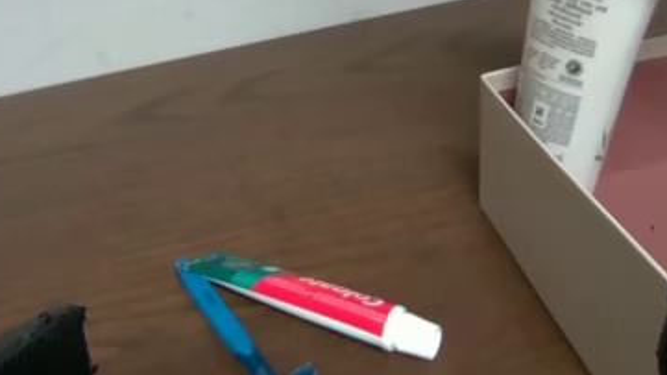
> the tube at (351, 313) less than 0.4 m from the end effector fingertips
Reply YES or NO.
YES
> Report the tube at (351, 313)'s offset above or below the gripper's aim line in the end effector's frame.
0.139 m down
